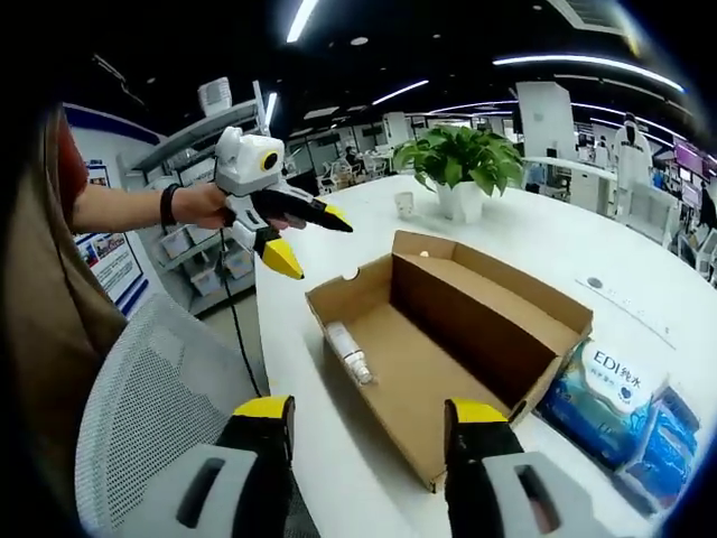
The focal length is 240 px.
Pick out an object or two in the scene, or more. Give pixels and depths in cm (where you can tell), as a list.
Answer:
- potted green plant [467, 166]: 53.3 cm
- blue soft pack [611, 407]
- grey mesh chair [157, 416]
- open brown cardboard shoe box [471, 316]: 25.8 cm
- small white tube [350, 354]: 29.7 cm
- small white cup [402, 204]: 75.1 cm

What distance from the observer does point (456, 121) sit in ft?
15.436

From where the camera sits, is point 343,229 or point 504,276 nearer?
point 343,229

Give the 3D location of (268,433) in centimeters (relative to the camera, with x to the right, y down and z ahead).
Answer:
(-3.8, 5.5, 7.2)

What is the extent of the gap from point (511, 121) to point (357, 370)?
6162mm

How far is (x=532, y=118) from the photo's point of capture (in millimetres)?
3041

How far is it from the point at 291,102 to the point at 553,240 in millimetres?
5251

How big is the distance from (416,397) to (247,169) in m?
0.323

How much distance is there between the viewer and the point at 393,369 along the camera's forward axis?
294mm

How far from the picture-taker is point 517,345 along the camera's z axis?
7.99 inches

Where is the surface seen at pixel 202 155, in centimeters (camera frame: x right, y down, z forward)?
(-239.4, -192.1, 235.5)

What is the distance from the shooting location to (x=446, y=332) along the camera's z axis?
1.026ft

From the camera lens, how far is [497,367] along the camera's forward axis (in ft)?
0.770

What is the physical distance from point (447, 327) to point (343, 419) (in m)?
0.180

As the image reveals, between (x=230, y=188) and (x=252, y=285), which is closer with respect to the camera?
(x=230, y=188)

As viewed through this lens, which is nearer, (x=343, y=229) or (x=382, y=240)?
(x=343, y=229)

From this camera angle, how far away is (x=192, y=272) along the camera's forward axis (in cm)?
200.8

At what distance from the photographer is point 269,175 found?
0.251 m
